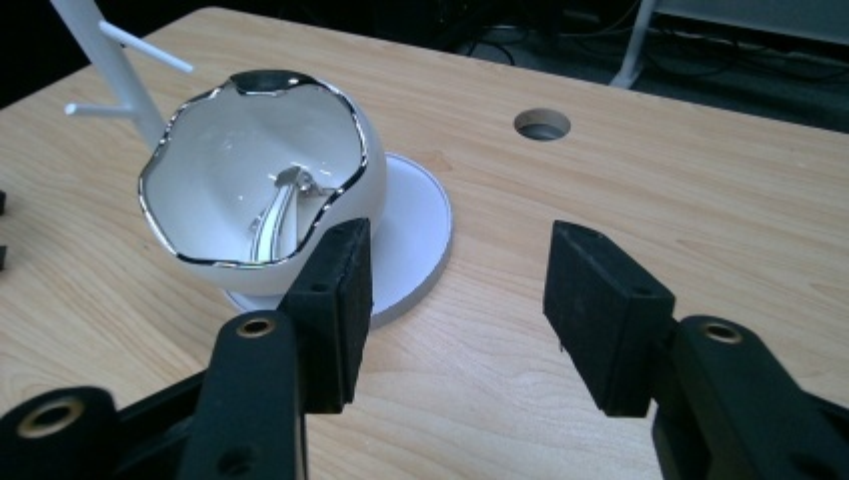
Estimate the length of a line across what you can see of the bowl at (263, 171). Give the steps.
Physical size ≈ 12.8 cm
Opposite edges: (163, 244), (364, 112)
Size in pixels = √((364 - 163)² + (244 - 112)²) = 240 px
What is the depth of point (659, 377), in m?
0.073
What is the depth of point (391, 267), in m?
0.280
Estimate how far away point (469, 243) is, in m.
0.305
